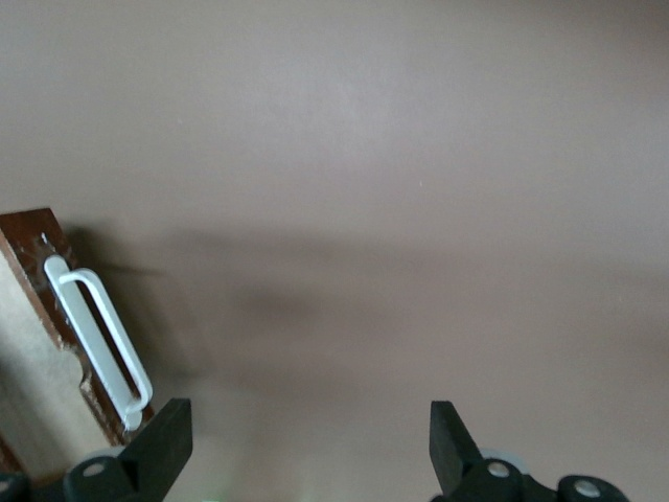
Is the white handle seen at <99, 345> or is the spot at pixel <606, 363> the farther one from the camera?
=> the spot at pixel <606, 363>
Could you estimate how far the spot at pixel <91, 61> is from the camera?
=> about 50.5 cm
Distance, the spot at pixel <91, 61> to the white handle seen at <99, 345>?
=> about 35.2 cm
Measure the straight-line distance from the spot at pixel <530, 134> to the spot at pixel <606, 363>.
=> about 37.9 cm
